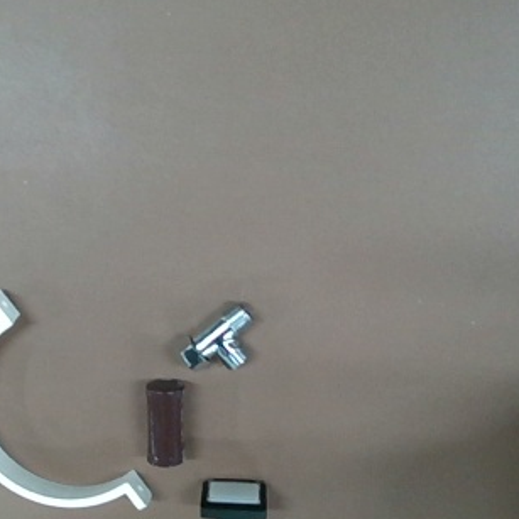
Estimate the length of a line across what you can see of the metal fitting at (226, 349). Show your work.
Physical size ≈ 3.6 cm
Edges: (209, 327), (238, 366)
Apparent size = √((238 - 209)² + (366 - 327)²) = 49 px
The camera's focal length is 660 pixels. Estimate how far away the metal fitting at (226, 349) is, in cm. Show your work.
Depth = focal length × physical size / apparent size = 660 × 3.6 / 49 = 48.5 cm
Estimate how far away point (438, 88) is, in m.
0.445
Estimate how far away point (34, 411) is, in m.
0.517
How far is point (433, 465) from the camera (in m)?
0.508
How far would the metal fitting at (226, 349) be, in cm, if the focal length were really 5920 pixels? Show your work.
Depth = focal length × physical size / apparent size = 5920 × 3.6 / 49 = 434.9 cm
